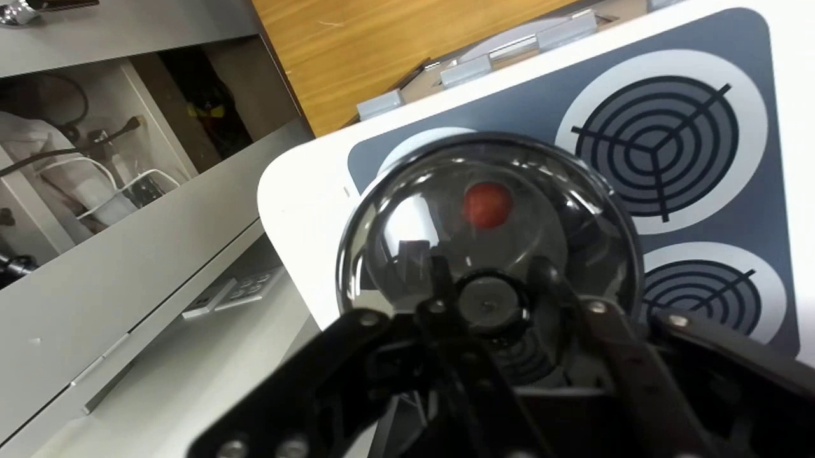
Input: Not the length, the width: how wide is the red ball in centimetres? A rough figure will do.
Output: 2
